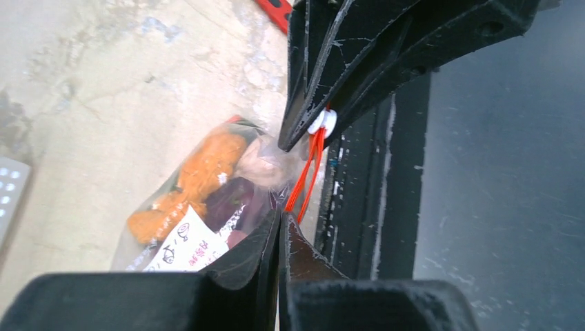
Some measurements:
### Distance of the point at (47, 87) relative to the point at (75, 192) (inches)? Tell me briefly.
Straight line: 6.0 in.

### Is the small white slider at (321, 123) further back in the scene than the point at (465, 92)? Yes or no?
no

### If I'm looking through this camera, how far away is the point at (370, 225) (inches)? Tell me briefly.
The camera is 14.6 in from the point at (370, 225).

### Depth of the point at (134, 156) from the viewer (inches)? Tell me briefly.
About 14.9 in from the camera.

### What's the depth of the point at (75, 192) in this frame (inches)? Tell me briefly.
Looks like 14.3 in.

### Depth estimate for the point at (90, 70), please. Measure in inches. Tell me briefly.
Around 15.8 in.

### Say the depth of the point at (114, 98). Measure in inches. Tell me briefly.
The depth is 15.5 in.

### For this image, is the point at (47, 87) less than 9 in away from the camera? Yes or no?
no

